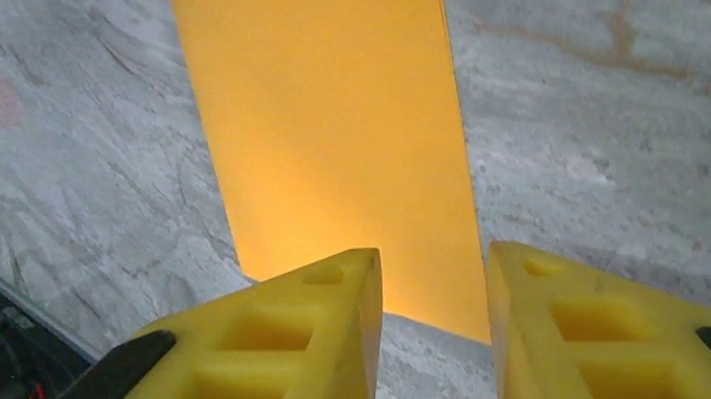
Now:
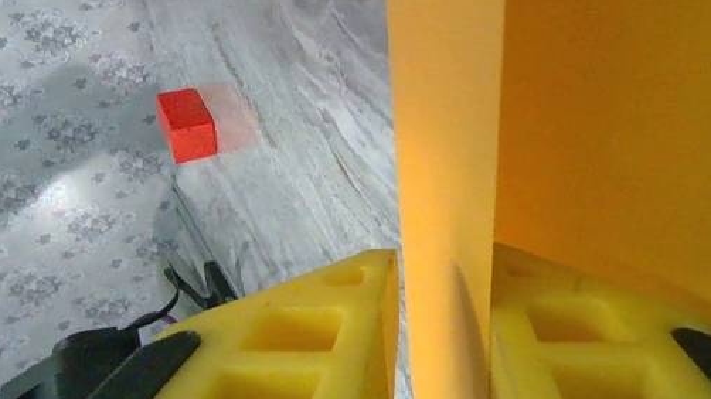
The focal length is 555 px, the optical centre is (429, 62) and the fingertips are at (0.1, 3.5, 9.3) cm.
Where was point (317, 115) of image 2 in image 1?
[84, 17]
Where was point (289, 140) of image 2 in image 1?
[56, 66]
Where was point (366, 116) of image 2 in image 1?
out of view
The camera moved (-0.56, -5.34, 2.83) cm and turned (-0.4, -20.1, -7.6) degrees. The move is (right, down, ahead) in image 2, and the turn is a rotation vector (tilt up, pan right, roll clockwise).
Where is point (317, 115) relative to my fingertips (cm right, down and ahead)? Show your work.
In image 1: (84, 17)
Lens distortion: small
Without the rotation = (84, 17) rotated by (0.4, 20.1, 7.6) degrees = (320, -8)
Parallax in y = -8 - 115 = -123 px
Pixels from centre = -8 - 62 = -70 px
Depth = (focal length * move down - pixels from centre * move ahead) / parallax = (555 * (-5.34) - (-70) * 2.83) / (-123) = (-2963.7 - (-198.1)) / (-123) = -2765.6 / (-123) = 22.5 cm
Right of the camera = (x - centre x) * depth / focal length = (317 - 429) * 22.5 / 555 = -4.5 cm
Down from the camera = (y - centre y) * depth / focal length = (115 - 62) * 22.5 / 555 = 2.1 cm
From the fingertips = (right, down, depth) - fingertips = (-4.5, 2.1, 22.5) - (0.1, 3.5, 9.3) = (-4.6, -1.4, 13.2) cm
Would the fingertips close on that exact spot? no
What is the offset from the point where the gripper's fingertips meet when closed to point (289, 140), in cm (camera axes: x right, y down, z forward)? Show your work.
In image 1: (56, 66)
Lens distortion: small
Without the rotation = (56, 66) rotated by (0.4, 20.1, 7.6) degrees = (295, 31)
Parallax in y = 31 - 140 = -109 px
Pixels from centre = 31 - 62 = -31 px
Depth = (focal length * move down - pixels from centre * move ahead) / parallax = (555 * (-5.34) - (-31) * 2.83) / (-109) = (-2963.7 - (-87.73)) / (-109) = -2875.97 / (-109) = 26.4 cm
Right of the camera = (x - centre x) * depth / focal length = (289 - 429) * 26.4 / 555 = -6.7 cm
Down from the camera = (y - centre y) * depth / focal length = (140 - 62) * 26.4 / 555 = 3.7 cm
From the fingertips = (right, down, depth) - fingertips = (-6.7, 3.7, 26.4) - (0.1, 3.5, 9.3) = (-6.8, 0.2, 17.1) cm
Would the fingertips close on that exact spot? no
